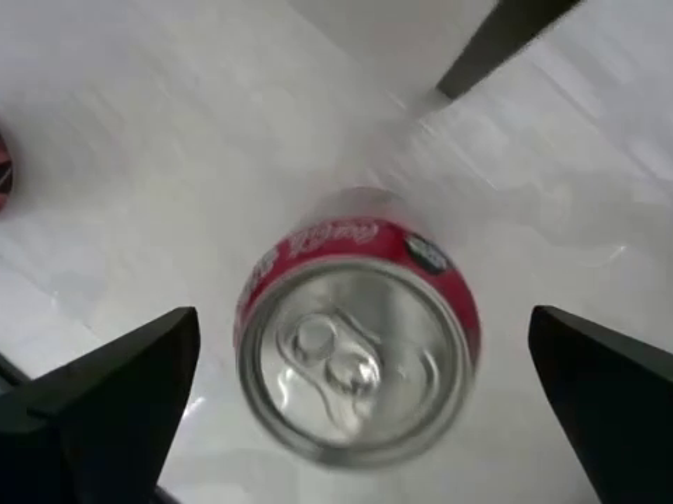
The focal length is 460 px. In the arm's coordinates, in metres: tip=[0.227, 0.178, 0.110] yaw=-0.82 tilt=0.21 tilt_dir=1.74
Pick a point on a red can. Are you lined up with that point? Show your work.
Red can: pixel (358, 352)
Where the gripper would land: (372, 326)
Gap right in the image ~ -0.003 m
Gap up in the image ~ -0.005 m
Image right, in the arm's axes = (cos(yaw), sin(yaw)) = (cos(-0.82), sin(-0.82)) = (0.682, -0.731)
Image up, in the arm's axes = (-sin(yaw), cos(yaw)) = (0.731, 0.682)
Move = gap right * image right + gap up * image up = -0.003 * (0.682, -0.731) + (-0.005) * (0.731, 0.682) = (-0.006, -0.001) m
Goal = tip + move = (0.227, 0.178) + (-0.006, -0.001) = (0.221, 0.177) m
Length of the move = sqrt((-0.006)**2 + (-0.001)**2) = 0.006 m
Lined up (within 0.02 m)? 0.006 < 0.02, so yes
